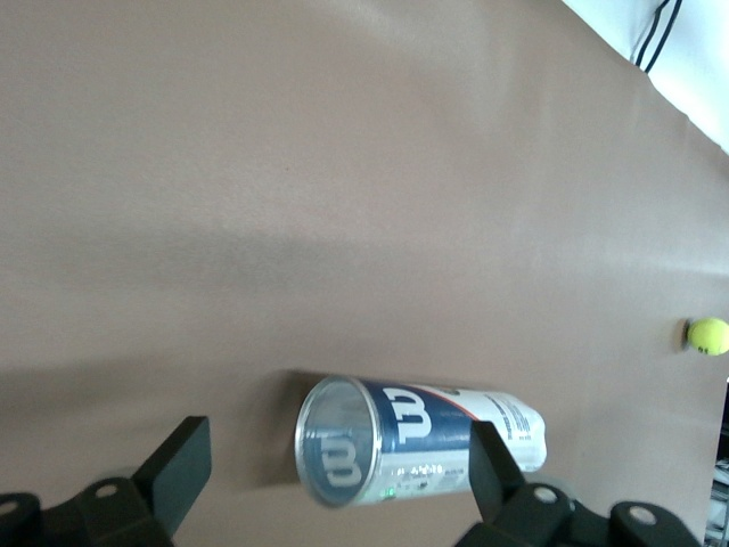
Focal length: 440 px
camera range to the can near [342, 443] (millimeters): 258
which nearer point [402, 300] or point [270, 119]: point [270, 119]
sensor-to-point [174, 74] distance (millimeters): 221
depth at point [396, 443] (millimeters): 238
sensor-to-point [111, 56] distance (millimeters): 203
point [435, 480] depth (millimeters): 259
